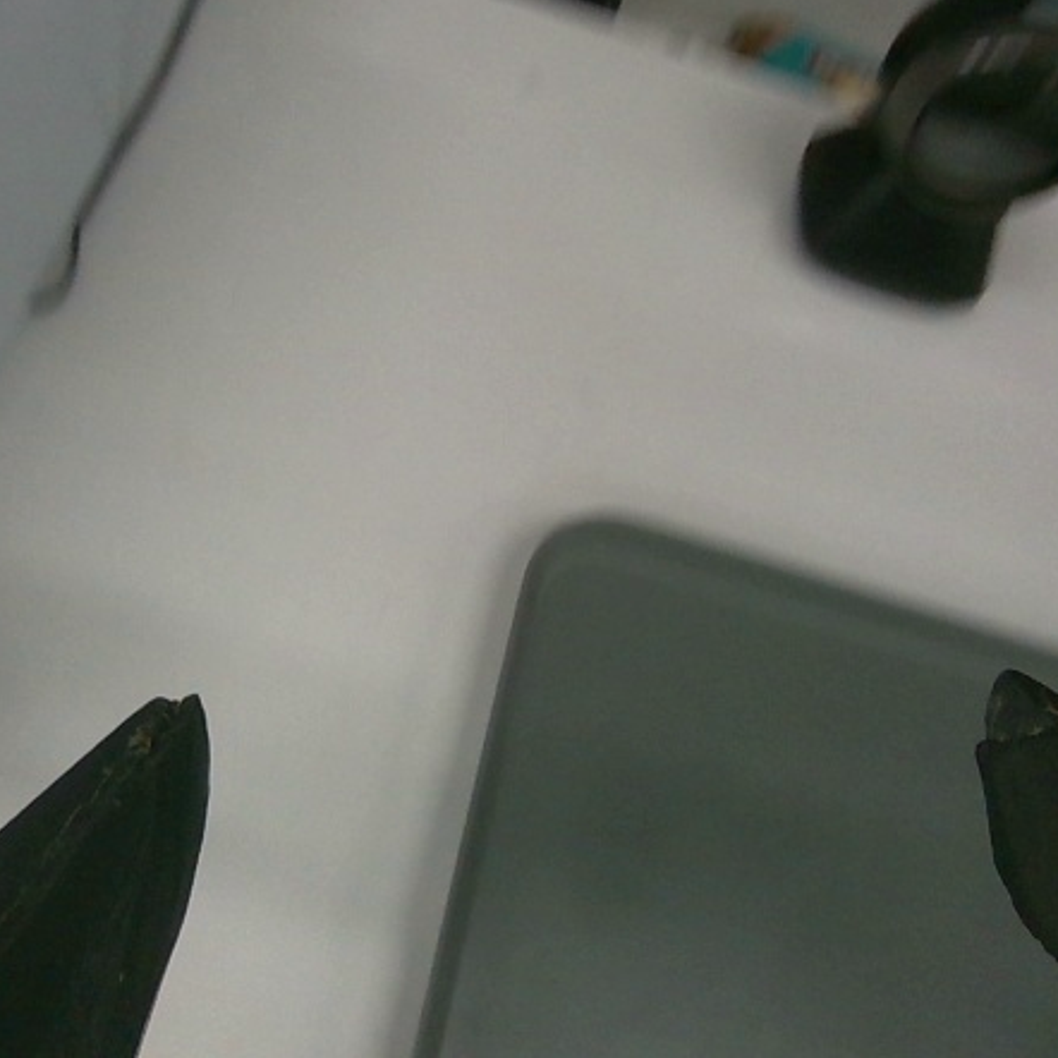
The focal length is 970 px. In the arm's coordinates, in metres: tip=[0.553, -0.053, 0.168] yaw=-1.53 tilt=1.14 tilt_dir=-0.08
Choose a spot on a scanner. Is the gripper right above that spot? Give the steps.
Scanner: at (956, 147)
Spot straight below the gripper: (354, 989)
Gap right in the image ≈ 0.208 m
Gap up in the image ≈ 0.289 m
Image right, in the arm's axes = (cos(yaw), sin(yaw)) = (cos(-1.53), sin(-1.53)) = (0.041, -0.999)
Image up, in the arm's axes = (-sin(yaw), cos(yaw)) = (0.999, 0.041)
Move = gap right × image right + gap up × image up = 0.208 × (0.041, -0.999) + 0.289 × (0.999, 0.041) = (0.297, -0.196) m
Target = tip + move = (0.553, -0.053) + (0.297, -0.196) = (0.850, -0.249) m
Distance to move = √(0.297² + (-0.196)²) = 0.356 m
Lined up (within 0.02 m)? 0.356 ≥ 0.02, so no
